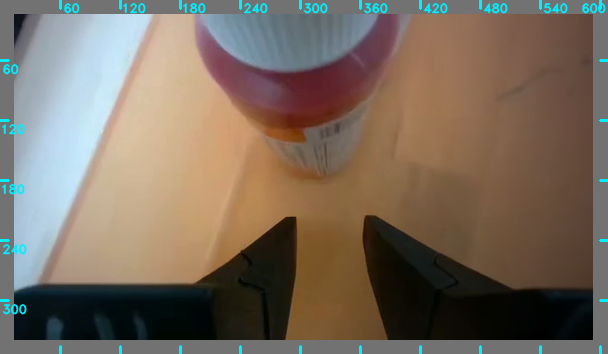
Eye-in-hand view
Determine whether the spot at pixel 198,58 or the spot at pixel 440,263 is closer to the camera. spot at pixel 440,263
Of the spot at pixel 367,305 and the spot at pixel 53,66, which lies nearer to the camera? spot at pixel 367,305
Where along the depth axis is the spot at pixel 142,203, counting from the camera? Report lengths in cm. 12.4
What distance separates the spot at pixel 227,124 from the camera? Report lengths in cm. 12.6
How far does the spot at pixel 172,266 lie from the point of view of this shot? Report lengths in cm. 11.9
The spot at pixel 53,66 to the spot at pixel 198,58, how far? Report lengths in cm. 7.0
